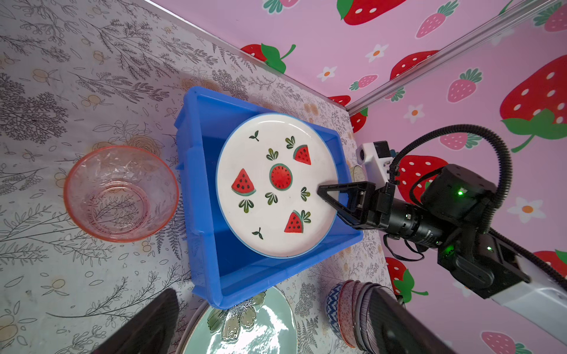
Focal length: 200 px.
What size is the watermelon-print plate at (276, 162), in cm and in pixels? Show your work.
Actual size ~ 20.4 cm
Edges: (277, 113), (277, 257)
Size in the image = 257 - 113 = 144 px
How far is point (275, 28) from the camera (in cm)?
45.6
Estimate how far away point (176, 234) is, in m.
0.282
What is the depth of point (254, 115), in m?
0.322
